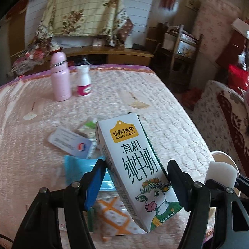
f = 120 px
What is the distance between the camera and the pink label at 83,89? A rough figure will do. 38 cm.
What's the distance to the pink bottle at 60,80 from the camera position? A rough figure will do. 32 cm.
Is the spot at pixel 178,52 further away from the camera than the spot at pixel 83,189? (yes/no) Yes.
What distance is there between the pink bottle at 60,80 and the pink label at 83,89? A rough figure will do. 9 cm.
